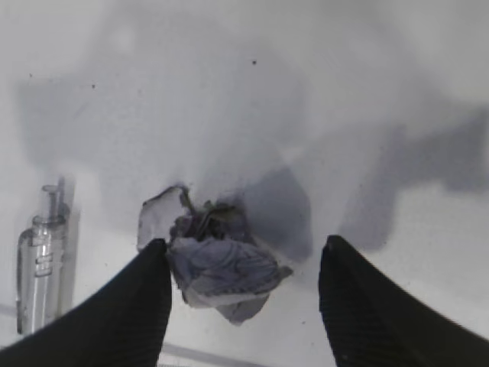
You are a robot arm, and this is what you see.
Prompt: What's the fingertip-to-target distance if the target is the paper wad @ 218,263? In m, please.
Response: 0.017 m.

